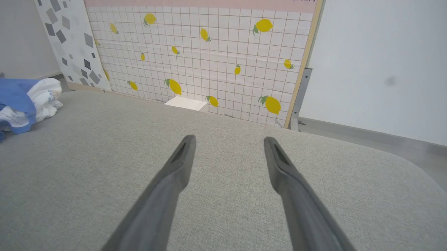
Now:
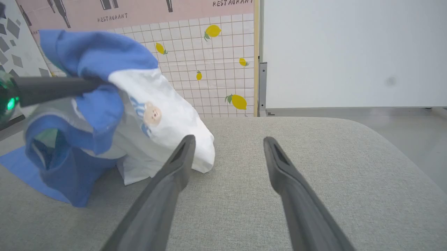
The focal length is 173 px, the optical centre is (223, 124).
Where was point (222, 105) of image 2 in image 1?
[254, 105]
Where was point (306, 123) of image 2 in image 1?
[357, 154]
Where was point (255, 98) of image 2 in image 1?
[291, 104]
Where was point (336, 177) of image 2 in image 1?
[392, 234]
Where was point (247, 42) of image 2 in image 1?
[298, 44]
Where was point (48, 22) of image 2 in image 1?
out of view
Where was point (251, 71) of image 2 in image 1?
[295, 75]
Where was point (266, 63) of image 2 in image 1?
[311, 69]
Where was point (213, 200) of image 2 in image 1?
[250, 230]
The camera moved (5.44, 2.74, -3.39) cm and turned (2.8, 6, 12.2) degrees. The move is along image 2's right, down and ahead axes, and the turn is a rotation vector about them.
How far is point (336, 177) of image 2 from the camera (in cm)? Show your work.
Match in image 1: (392, 234)
Lens distortion: too large to triangulate
Depth by eye ~ 27.6 cm
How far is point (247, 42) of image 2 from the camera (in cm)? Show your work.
Match in image 1: (298, 44)
Lens distortion: small
Without the rotation = (298, 44) rotated by (-2.8, -6, -12.2) degrees = (260, 45)
Disparity in x = 260 - 247 = 13 px
Pixels from centre = 260 - 223 = 37 px
Depth = (focal length * move right - pixels from centre * move ahead) / disparity = (173 * 5.44 - 37 * (-3.39)) / 13 = (941.12 - (-125.43)) / 13 = 1066.55 / 13 = 82.0 cm
